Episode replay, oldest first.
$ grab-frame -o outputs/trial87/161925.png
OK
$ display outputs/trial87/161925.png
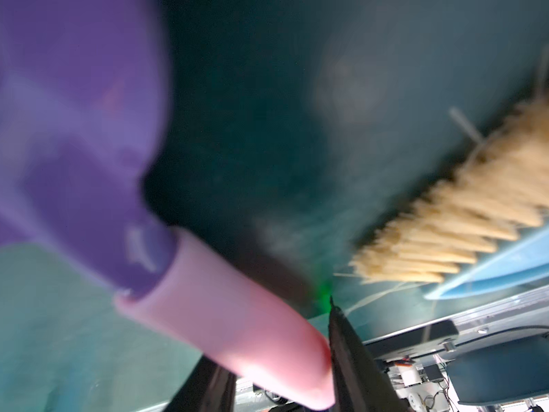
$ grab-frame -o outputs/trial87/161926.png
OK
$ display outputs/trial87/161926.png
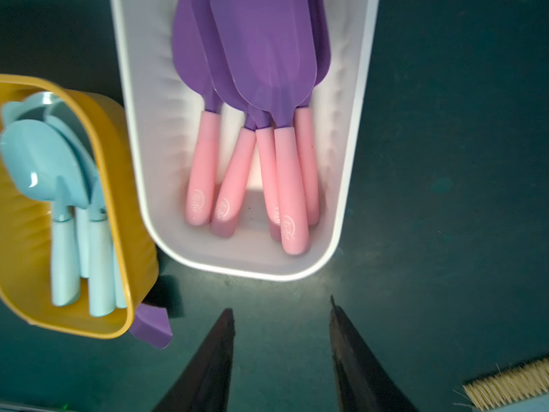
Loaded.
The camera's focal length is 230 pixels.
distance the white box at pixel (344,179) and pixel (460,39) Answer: About 143 mm.
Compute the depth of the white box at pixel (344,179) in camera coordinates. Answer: The depth is 161 mm.
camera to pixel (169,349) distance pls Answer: I'd say 356 mm.
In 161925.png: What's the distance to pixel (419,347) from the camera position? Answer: Depth: 205 mm.
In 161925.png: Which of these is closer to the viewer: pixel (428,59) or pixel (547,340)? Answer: Pixel (428,59) is closer.
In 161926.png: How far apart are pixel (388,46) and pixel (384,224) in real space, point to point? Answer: 150 mm
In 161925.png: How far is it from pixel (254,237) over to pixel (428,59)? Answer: My estimate is 49 mm.
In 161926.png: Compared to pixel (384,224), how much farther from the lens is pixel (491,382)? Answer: It's 42 mm farther away.
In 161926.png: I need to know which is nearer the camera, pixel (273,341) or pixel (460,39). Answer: Pixel (460,39) is closest.
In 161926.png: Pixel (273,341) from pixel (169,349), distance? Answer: About 164 mm.
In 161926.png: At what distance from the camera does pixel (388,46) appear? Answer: 182 mm from the camera.
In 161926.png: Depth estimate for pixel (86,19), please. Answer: 212 mm from the camera.
